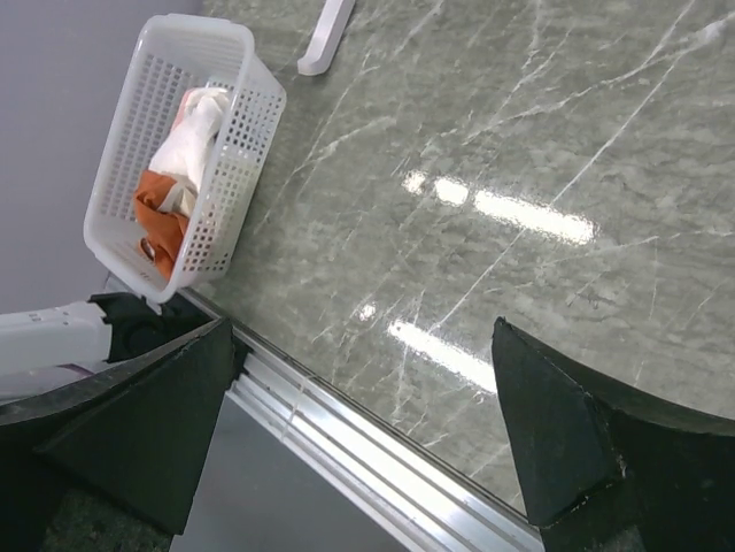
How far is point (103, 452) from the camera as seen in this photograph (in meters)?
0.08

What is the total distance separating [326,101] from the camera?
57.7 cm

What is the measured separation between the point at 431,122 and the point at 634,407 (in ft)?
1.49

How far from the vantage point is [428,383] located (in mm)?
461

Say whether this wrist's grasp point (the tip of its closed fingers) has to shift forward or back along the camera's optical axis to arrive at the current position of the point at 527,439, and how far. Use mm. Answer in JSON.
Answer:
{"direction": "back", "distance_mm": 36}

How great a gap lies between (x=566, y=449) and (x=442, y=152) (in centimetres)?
42.3

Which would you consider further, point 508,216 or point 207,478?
point 207,478

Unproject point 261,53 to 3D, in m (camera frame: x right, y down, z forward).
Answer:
(-0.168, -0.322, 0.657)

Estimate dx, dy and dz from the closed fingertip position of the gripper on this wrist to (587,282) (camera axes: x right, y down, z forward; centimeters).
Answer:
(18.9, -1.1, 24.0)

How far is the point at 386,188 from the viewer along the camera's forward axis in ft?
1.69

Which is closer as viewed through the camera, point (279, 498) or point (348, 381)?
point (348, 381)

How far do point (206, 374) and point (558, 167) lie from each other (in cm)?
37.9

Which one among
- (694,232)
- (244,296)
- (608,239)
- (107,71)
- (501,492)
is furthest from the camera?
(107,71)

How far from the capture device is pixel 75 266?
30.39 inches

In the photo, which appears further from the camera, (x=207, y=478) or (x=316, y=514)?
(x=207, y=478)

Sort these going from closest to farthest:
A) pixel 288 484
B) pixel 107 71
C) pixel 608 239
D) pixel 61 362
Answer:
pixel 608 239 < pixel 61 362 < pixel 288 484 < pixel 107 71

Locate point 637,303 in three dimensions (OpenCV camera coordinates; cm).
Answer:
(21.5, 2.4, 36.7)

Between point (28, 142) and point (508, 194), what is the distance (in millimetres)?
693

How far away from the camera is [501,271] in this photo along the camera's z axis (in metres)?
0.43

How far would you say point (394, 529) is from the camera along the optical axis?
465 mm

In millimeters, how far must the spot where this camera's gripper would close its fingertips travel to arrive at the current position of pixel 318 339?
406

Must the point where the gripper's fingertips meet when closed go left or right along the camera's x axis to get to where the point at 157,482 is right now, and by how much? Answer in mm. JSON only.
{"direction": "left", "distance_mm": 43}

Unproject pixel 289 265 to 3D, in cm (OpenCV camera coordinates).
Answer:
(-11.1, -1.1, 58.3)

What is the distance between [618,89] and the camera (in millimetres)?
391

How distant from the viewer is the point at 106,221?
0.69 meters

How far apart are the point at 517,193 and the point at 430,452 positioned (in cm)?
26.9

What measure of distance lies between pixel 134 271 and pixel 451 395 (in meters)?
0.44
